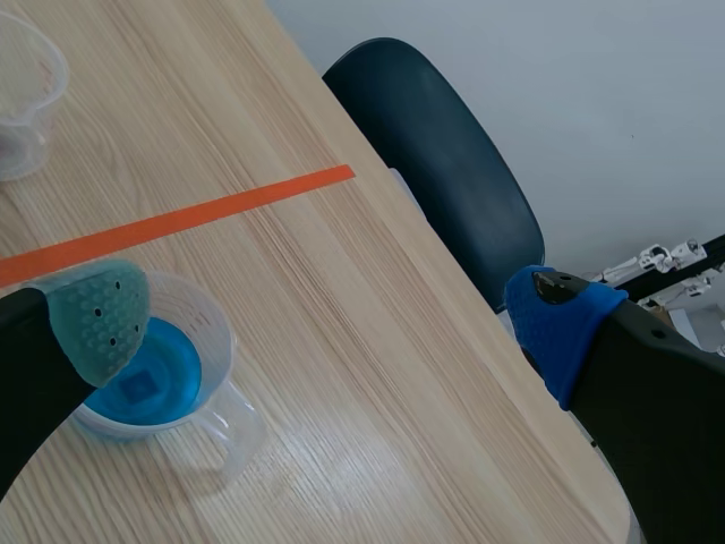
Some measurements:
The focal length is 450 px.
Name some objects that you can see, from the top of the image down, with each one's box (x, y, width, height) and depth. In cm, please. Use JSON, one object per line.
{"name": "clear plastic measuring cup", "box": [0, 11, 68, 170], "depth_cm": 32.5}
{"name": "dark teal chair", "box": [324, 39, 220, 273], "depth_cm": 63.3}
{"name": "orange tape strip", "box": [0, 165, 355, 123], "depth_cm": 30.9}
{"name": "clear plastic measuring cup", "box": [75, 272, 190, 207], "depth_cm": 25.8}

